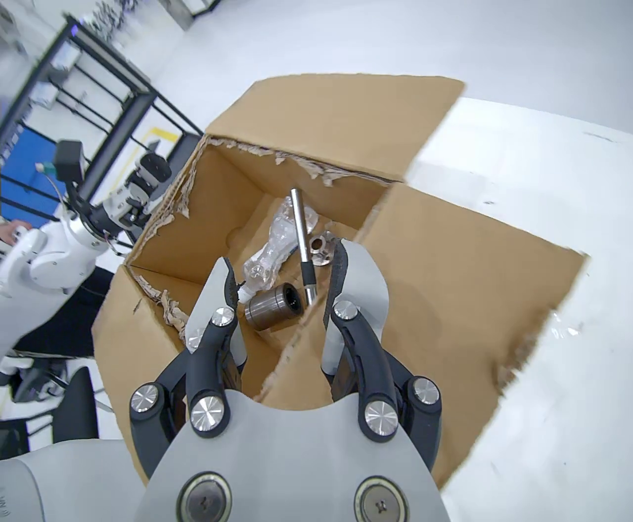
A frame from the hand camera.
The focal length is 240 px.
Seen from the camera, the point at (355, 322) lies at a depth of 3.2 inches.
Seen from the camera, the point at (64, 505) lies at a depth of 10.3 inches.
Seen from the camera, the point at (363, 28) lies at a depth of 57.0 inches.
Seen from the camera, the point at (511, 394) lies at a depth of 8.5 inches.
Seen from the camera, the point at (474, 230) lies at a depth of 5.7 inches.
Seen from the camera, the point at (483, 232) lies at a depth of 5.6 inches.
